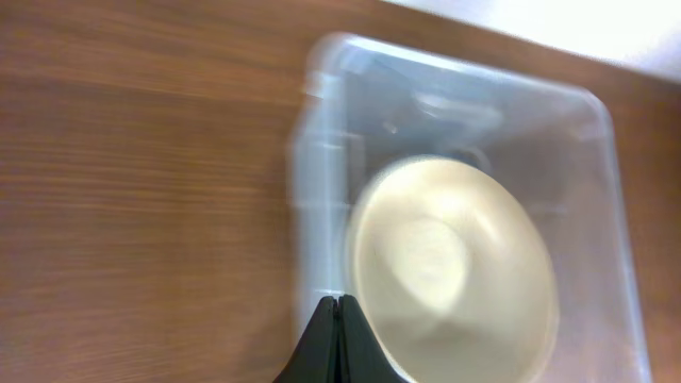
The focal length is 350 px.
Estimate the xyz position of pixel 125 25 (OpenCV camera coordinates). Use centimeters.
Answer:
(-18.6, -14.4, 29.4)

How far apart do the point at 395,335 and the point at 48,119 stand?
0.328 meters

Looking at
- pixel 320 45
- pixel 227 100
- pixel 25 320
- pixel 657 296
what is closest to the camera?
pixel 25 320

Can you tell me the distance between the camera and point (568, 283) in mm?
369

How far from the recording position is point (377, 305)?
0.990 ft

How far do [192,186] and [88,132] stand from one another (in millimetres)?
87

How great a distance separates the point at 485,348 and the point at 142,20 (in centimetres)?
42.3

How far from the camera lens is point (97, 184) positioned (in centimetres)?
26.7

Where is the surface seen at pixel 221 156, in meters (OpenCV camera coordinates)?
(-0.107, -0.032, 0.308)

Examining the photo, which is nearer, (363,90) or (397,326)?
(363,90)

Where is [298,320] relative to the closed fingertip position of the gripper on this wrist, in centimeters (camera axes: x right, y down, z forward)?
(-3.8, 8.1, 21.4)

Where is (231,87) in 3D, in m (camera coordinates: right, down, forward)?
(-0.103, -0.098, 0.321)

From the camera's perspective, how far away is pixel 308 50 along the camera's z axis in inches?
14.16

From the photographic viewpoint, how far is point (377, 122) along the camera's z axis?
1.063 feet

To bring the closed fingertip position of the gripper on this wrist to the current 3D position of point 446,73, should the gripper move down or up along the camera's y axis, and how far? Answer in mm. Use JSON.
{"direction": "up", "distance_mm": 119}

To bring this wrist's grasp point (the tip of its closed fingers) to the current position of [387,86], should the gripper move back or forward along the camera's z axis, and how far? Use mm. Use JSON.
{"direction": "forward", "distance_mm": 166}

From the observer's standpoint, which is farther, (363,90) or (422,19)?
(422,19)

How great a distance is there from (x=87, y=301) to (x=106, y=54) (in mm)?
198

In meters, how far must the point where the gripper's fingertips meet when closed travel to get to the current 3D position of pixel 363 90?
0.205

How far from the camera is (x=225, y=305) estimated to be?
0.948 ft

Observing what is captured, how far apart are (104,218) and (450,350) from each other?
31.0cm

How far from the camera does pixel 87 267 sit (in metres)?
0.256

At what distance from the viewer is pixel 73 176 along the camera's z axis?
0.262 m

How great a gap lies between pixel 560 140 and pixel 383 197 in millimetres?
193

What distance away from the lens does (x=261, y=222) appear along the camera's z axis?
0.312 m

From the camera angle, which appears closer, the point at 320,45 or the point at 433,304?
the point at 433,304

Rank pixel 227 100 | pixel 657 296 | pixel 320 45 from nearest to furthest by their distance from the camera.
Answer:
pixel 227 100, pixel 320 45, pixel 657 296
